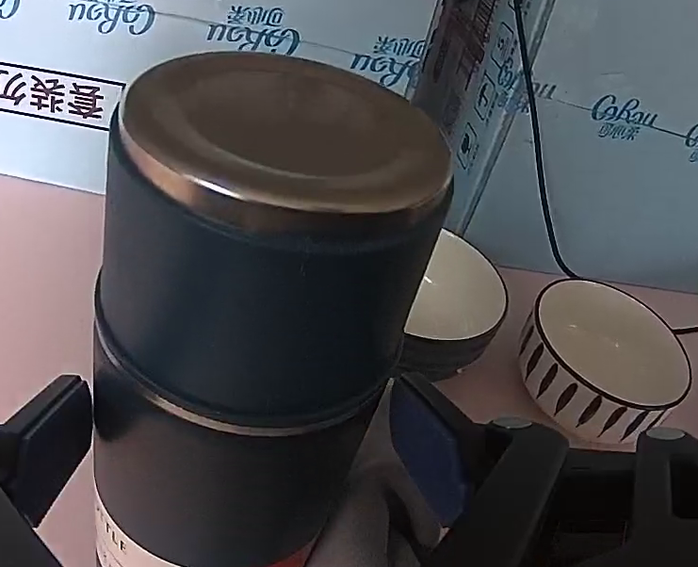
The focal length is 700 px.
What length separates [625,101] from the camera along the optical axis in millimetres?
441

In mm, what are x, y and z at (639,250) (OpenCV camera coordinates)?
(232, -23, 528)

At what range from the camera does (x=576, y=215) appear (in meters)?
0.495

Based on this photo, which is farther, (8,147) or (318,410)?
(8,147)

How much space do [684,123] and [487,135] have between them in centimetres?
15.1

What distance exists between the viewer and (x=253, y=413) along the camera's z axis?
104mm

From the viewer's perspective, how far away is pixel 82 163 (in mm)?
445

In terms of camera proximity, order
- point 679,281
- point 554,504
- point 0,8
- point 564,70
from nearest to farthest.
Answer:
point 554,504 → point 0,8 → point 564,70 → point 679,281

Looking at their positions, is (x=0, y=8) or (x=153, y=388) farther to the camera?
(x=0, y=8)

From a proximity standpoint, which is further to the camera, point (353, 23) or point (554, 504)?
point (353, 23)

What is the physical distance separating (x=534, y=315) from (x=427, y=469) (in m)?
0.292

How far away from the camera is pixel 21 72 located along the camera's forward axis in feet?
1.314

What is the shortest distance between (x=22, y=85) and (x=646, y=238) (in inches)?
18.47

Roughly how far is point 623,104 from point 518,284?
0.491ft

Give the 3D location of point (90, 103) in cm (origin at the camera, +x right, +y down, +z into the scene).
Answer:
(-16.3, -11.5, 41.8)

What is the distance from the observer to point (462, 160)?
0.498 meters

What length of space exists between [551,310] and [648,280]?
0.598 ft

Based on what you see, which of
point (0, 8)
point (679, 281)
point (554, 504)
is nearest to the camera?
point (554, 504)

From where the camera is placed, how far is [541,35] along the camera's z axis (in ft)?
1.328

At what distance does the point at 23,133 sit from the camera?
42.9 centimetres

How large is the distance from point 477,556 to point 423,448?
0.056m

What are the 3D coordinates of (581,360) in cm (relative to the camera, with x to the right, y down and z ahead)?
(14.5, 4.9, 41.9)

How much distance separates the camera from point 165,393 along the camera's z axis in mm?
104
